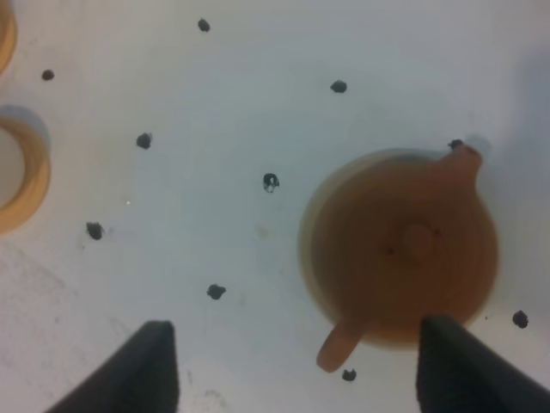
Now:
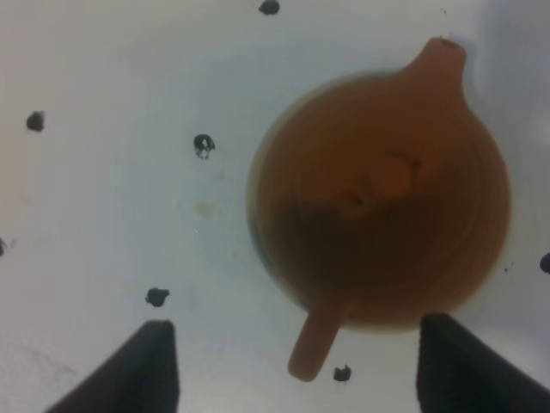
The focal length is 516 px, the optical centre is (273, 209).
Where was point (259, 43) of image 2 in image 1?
[326, 112]
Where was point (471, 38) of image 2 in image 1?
[488, 138]
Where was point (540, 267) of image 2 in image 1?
[513, 320]
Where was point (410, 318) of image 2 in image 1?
[412, 340]
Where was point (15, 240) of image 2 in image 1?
[112, 229]
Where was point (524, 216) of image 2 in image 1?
[507, 280]
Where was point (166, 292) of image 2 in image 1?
[223, 289]
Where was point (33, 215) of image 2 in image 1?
[131, 212]
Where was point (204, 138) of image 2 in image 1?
[272, 177]
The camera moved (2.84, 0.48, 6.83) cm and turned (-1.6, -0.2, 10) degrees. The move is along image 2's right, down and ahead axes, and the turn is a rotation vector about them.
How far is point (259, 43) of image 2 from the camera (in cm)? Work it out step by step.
Same point in image 1: (326, 112)
Lens distortion: small
Corrected for the turn = (326, 112) rotated by (1.6, 0.2, -10) degrees = (309, 89)
Disparity in x = 309 − 259 = 50 px
Pixels from centre = 309 − 273 = 36 px
Depth = (focal length × move right − pixels from centre × move ahead) / disparity = (516 × 2.84 − 36 × 6.83) / 50 = (1465.44 − 245.88) / 50 = 1219.56 / 50 = 24.4 cm
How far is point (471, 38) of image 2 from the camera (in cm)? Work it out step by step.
Same point in image 1: (488, 138)
Lens distortion: small
Corrected for the turn = (488, 138) rotated by (1.6, 0.2, -10) degrees = (474, 86)
Disparity in y = 86 − 38 = 48 px
Pixels from centre = 86 − 209 = -123 px
Depth = (focal length × move down − pixels from centre × move ahead) / disparity = (516 × 0.48 − (-123) × 6.83) / 48 = (247.68 − (-840.09)) / 48 = 1087.77 / 48 = 22.7 cm
